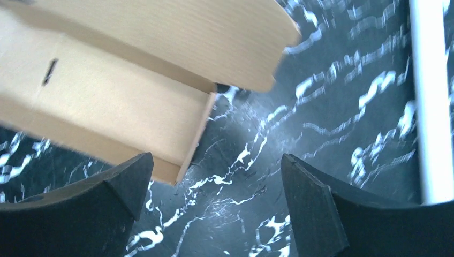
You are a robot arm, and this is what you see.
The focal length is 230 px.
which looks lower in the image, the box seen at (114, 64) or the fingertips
the fingertips

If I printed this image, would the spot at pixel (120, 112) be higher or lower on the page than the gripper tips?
higher

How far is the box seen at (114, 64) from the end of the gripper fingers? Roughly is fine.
18 centimetres

